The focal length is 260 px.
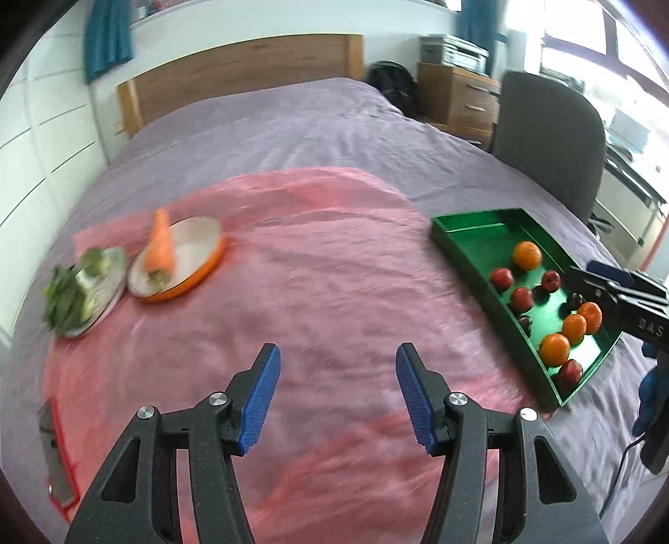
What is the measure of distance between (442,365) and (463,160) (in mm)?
599

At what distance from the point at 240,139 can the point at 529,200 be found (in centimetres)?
84.5

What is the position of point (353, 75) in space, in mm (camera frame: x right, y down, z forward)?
(113, -1295, 1226)

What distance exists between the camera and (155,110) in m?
0.993

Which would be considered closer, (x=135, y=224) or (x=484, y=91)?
(x=135, y=224)

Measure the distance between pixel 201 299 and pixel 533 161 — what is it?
2.758ft

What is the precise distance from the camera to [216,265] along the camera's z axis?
319mm

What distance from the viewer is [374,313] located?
0.254m

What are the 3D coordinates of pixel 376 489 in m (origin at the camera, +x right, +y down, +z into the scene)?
(0.031, 0.157, 0.147)

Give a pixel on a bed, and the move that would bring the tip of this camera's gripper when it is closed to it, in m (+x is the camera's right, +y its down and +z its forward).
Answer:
(292,125), offset (-0.153, -0.592, 0.653)

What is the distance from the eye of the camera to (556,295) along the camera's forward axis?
27.6 centimetres

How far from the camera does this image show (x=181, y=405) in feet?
0.647

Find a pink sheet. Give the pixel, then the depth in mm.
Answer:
(292,293), 275 mm

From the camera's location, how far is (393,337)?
0.775ft

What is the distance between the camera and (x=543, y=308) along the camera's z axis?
10.35 inches

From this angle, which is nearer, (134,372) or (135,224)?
(134,372)

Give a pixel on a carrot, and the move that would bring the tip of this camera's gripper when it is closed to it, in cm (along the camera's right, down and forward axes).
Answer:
(159, 247), offset (-24.5, -8.3, 16.3)

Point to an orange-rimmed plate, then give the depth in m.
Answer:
(196, 268), 0.309 m

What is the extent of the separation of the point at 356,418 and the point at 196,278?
0.818 feet

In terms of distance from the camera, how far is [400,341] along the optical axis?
23.3 centimetres

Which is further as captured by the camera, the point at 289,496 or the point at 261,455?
the point at 261,455
